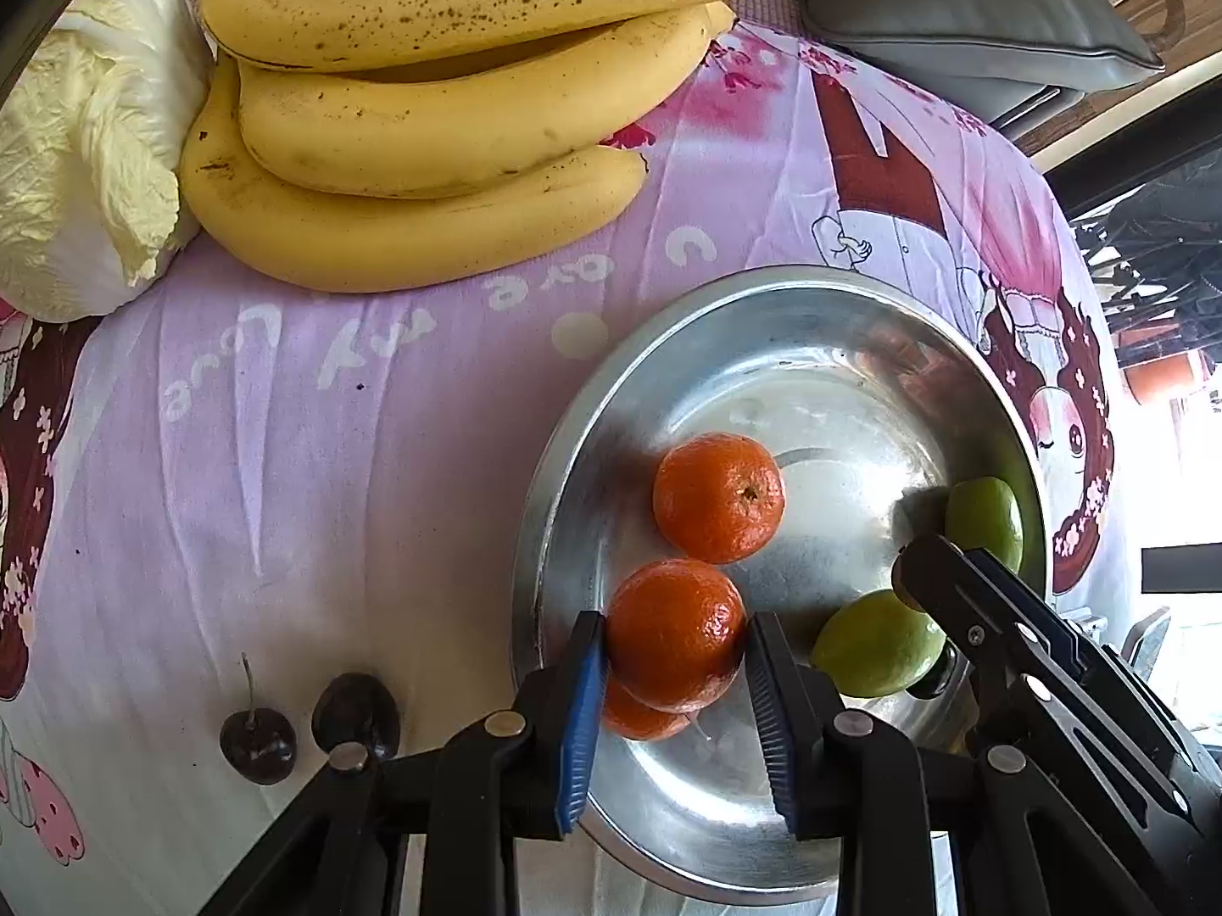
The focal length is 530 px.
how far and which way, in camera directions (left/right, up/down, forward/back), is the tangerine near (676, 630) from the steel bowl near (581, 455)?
right by 34 mm, then down by 46 mm, then back by 71 mm

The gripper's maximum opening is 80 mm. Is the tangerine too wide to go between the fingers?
no

